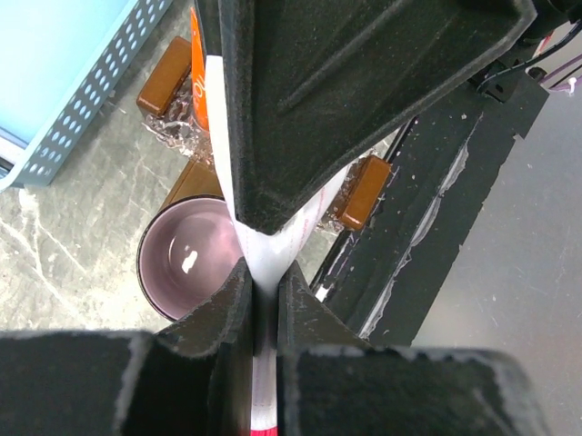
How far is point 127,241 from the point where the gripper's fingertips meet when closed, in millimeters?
253

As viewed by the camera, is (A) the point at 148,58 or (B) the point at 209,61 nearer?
(B) the point at 209,61

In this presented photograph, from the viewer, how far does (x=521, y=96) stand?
1.469 feet

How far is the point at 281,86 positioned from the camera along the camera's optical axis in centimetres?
8.6

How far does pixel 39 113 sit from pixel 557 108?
55.1 cm

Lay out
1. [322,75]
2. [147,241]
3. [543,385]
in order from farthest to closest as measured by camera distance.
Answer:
[543,385] > [147,241] > [322,75]

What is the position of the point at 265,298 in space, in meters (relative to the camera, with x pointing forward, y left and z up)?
(0.117, 0.007, -0.024)

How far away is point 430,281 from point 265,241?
34.6cm

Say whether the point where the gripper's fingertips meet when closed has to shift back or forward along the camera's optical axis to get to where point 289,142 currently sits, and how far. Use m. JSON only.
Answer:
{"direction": "back", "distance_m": 0.056}

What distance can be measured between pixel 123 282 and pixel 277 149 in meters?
0.312

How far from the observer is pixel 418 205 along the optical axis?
41.9 cm

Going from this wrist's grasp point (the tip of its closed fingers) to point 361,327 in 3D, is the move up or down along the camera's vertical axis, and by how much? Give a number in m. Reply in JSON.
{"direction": "down", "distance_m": 0.093}

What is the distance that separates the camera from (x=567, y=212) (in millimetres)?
459

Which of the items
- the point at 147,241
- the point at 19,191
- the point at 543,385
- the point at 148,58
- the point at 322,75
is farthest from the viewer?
the point at 543,385

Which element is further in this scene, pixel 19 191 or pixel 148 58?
pixel 148 58

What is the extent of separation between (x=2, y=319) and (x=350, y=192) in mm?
318

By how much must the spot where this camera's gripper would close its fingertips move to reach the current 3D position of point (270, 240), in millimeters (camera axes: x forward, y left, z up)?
(-36, -1, 12)

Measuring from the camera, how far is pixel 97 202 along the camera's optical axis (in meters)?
0.354

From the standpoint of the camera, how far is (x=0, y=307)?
1.097ft

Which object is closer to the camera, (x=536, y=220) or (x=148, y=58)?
(x=148, y=58)

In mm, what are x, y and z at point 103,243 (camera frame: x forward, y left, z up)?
(354, 171, -24)

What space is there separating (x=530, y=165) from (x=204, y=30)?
18.01 inches

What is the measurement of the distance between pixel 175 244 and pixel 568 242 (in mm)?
443

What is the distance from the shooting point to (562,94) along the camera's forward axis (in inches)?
18.20

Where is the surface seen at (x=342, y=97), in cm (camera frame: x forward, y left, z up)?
(8.9, -1.2, 2.7)

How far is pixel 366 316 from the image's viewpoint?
0.401 metres

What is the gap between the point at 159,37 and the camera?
37.0 centimetres
